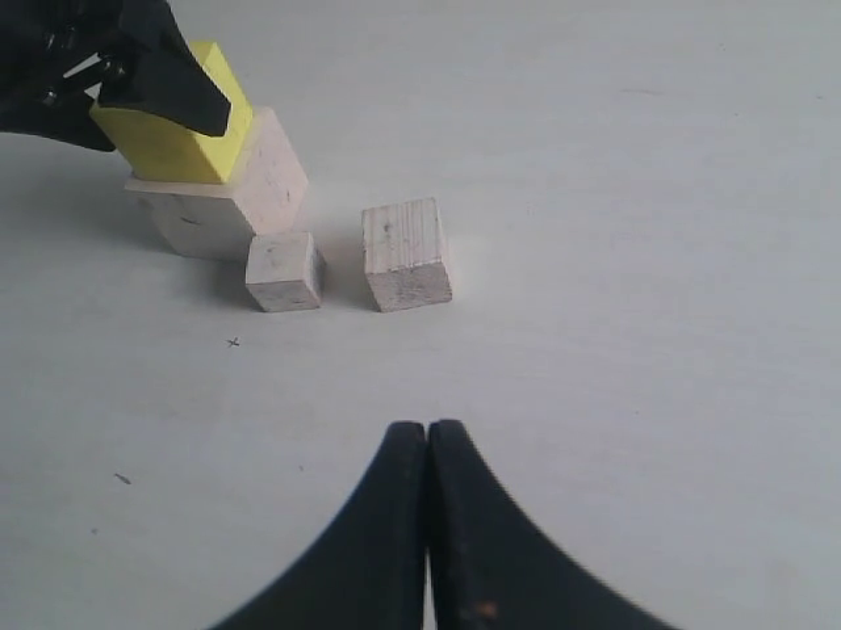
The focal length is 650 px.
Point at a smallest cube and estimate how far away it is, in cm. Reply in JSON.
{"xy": [284, 274], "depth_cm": 41.4}
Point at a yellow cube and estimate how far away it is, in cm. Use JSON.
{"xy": [164, 151], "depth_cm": 39.0}
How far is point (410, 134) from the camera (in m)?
0.51
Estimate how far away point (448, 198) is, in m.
0.47
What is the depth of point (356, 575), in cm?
7.0
